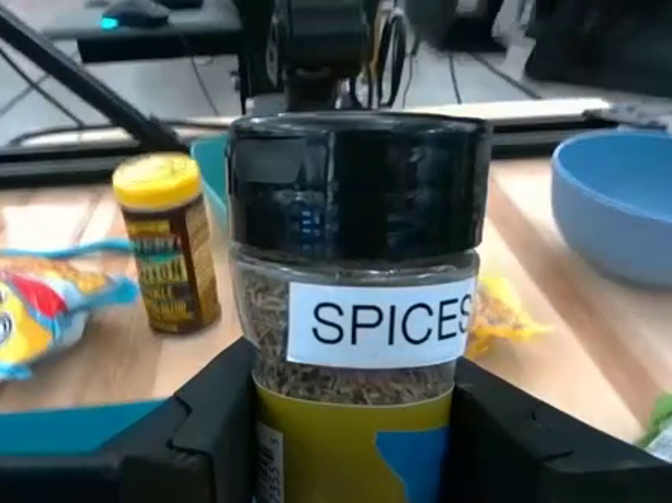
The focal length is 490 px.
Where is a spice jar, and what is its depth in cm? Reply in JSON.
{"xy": [357, 302], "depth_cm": 6.9}
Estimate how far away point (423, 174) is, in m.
0.066
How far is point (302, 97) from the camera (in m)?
0.470
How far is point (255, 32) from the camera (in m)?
0.778
